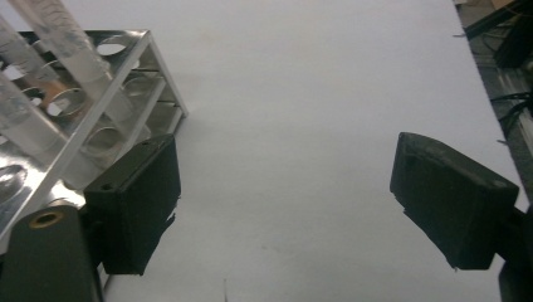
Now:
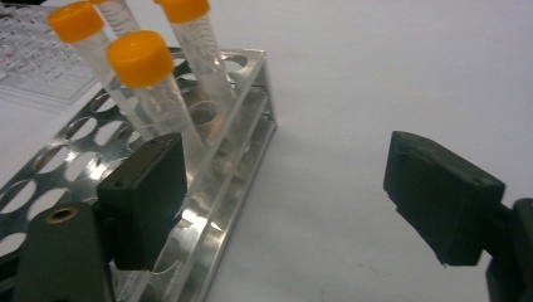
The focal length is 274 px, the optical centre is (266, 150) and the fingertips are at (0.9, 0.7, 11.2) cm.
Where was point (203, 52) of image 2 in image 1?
[61, 31]
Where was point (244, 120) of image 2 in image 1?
[135, 108]
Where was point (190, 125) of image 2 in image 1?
[38, 115]
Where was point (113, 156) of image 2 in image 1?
out of view
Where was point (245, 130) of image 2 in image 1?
[136, 118]
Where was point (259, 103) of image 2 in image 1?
[154, 89]
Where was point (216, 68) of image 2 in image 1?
[81, 50]
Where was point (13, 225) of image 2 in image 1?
out of view
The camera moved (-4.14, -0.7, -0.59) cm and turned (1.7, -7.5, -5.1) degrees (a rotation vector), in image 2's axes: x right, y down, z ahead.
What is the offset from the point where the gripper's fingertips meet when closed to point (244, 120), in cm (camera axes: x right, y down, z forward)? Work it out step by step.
In image 1: (135, 108)
Lens distortion: small
Without the rotation = (135, 108) rotated by (-1.7, 7.5, 5.1) degrees = (181, 109)
Shift in x = 181 - 244 = -63 px
Pixels from centre = 181 - 266 = -85 px
Depth = (focal length · move right - pixels from centre · move ahead) / shift = (274 · (-4.14) - (-85) · (-0.59)) / (-63) = (-1134.36 - 50.15) / (-63) = -1184.51 / (-63) = 18.8 cm
Right of the camera = (x - centre x) · depth / focal length = (244 - 266) · 18.8 / 274 = -1.5 cm
Down from the camera = (y - centre y) · depth / focal length = (120 - 150) · 18.8 / 274 = -2.1 cm
From the fingertips = (right, down, depth) - fingertips = (-1.5, -2.1, 18.8) - (0.9, 0.7, 11.2) = (-2.4, -2.8, 7.6) cm
Between the fingers? no
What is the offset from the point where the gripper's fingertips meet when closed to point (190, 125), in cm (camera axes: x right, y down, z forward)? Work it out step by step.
In image 1: (38, 115)
Lens distortion: small
Without the rotation = (38, 115) rotated by (-1.7, 7.5, 5.1) degrees = (97, 109)
Shift in x = 97 - 190 = -93 px
Pixels from centre = 97 - 266 = -169 px
Depth = (focal length · move right - pixels from centre · move ahead) / shift = (274 · (-4.14) - (-169) · (-0.59)) / (-93) = (-1134.36 - 99.71) / (-93) = -1234.07 / (-93) = 13.3 cm
Right of the camera = (x - centre x) · depth / focal length = (190 - 266) · 13.3 / 274 = -3.7 cm
Down from the camera = (y - centre y) · depth / focal length = (125 - 150) · 13.3 / 274 = -1.2 cm
From the fingertips = (right, down, depth) - fingertips = (-3.7, -1.2, 13.3) - (0.9, 0.7, 11.2) = (-4.6, -1.9, 2.1) cm
Between the fingers? no
